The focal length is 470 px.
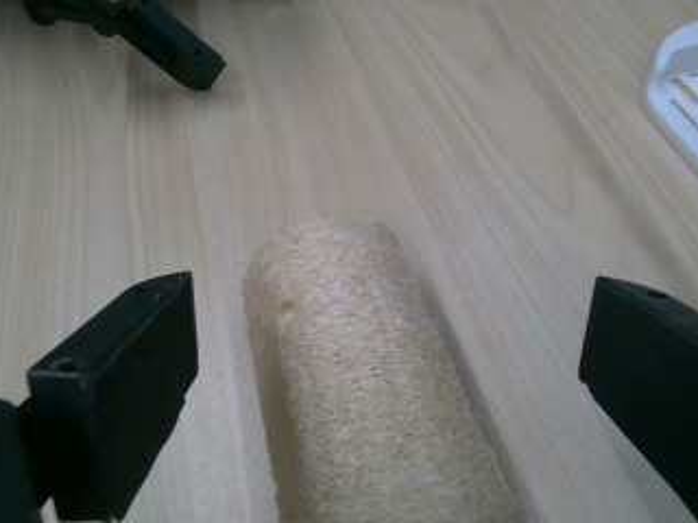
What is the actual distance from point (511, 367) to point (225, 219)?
11.6cm

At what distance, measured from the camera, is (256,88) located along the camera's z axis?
0.221 meters

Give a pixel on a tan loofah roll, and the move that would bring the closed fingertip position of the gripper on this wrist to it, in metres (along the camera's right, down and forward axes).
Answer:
(367, 378), offset (-0.003, 0.016, -0.013)

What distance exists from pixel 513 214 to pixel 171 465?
14.2 cm

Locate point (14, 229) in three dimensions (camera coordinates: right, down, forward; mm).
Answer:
(-137, -13, 190)

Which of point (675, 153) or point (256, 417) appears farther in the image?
point (675, 153)

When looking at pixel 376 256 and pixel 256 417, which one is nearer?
pixel 376 256

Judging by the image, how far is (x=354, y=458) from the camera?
91 mm

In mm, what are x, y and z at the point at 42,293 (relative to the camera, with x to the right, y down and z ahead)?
(-115, 12, 174)

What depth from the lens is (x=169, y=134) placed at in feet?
0.690

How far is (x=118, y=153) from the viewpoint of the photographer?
0.680ft

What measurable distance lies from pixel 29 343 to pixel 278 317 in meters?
0.109

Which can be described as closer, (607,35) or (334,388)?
(334,388)

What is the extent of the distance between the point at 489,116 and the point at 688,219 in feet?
0.270

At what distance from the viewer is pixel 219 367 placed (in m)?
0.153

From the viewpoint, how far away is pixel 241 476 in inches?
5.35

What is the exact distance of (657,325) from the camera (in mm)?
78

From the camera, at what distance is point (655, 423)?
7.8 centimetres
